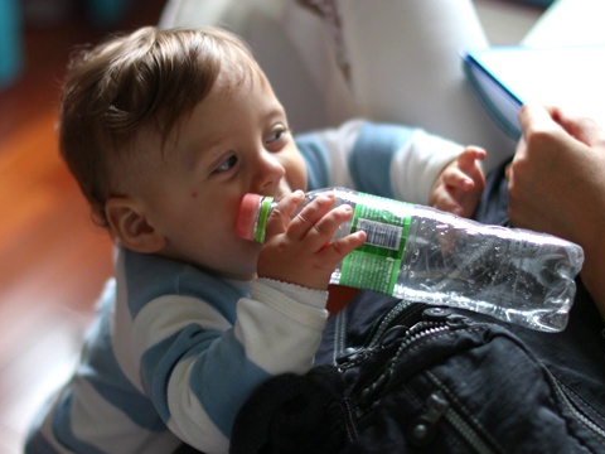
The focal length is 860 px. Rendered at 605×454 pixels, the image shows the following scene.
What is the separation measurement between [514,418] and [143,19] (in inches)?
73.1

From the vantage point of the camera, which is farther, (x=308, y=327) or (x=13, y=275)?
(x=13, y=275)

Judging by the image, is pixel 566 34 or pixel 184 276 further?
pixel 566 34

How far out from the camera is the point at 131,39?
862 millimetres

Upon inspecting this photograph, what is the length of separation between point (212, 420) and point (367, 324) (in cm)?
17

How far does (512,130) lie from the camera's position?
37.3 inches

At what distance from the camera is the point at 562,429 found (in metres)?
0.62

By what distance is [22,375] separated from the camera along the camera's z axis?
142cm

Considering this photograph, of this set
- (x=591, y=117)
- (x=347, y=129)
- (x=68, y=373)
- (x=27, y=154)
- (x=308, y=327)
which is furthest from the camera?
(x=27, y=154)

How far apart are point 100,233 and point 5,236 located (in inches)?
7.0

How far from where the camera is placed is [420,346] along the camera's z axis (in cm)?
67

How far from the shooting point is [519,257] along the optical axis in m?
0.81

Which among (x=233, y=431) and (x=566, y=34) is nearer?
(x=233, y=431)

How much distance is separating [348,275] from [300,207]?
78mm

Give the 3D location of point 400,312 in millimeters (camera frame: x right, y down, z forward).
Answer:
(87, 76, 760)

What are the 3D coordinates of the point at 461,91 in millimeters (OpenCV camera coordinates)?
(183, -156, 985)

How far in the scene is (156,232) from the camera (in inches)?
33.4

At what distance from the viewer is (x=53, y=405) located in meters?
1.01

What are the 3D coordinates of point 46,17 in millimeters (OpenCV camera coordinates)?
(-672, -549, 2238)

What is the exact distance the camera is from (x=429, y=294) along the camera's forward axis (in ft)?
2.71

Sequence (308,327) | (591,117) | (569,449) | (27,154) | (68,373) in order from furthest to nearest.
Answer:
(27,154)
(68,373)
(591,117)
(308,327)
(569,449)

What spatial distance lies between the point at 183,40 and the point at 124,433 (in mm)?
412

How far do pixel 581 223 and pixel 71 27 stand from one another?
1.76 metres
